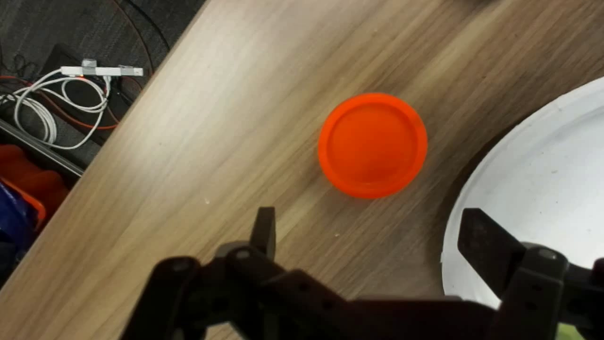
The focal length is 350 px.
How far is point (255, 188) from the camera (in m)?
0.229
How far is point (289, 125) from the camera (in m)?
0.216
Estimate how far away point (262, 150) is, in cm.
22.1
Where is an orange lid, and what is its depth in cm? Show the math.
Pixel: (372, 138)
Edges: (318, 145), (427, 145)
Span in the image = 427 − 318 = 109 px
Physical span ≈ 5.1 cm
Distance from the camera = focal length × physical span / span in the image = 350 × 5.1 / 109 = 16.4 cm
